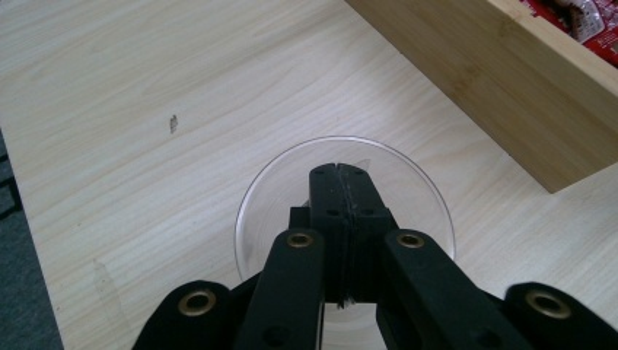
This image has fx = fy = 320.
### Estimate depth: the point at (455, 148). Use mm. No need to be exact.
Around 216 millimetres

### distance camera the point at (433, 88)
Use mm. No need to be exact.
Around 237 millimetres

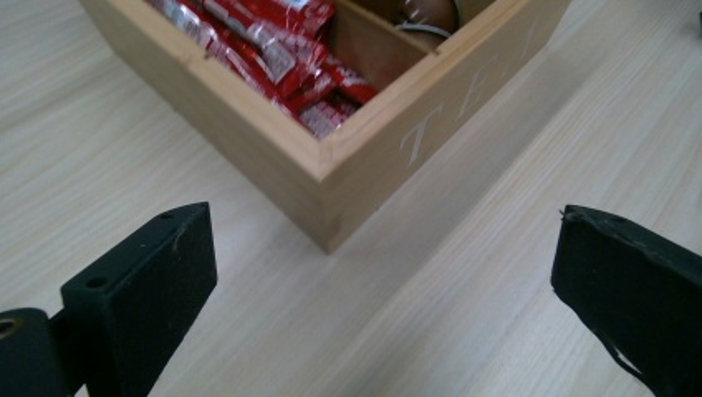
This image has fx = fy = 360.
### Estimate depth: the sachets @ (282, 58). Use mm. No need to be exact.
Around 159 millimetres

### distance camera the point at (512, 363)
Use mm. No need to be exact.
Around 165 millimetres

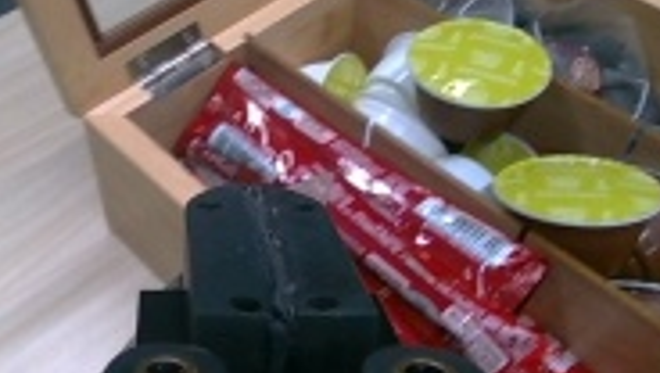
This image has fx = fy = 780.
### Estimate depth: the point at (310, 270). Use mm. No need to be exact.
Around 93 millimetres

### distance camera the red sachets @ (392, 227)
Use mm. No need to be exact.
Around 276 millimetres

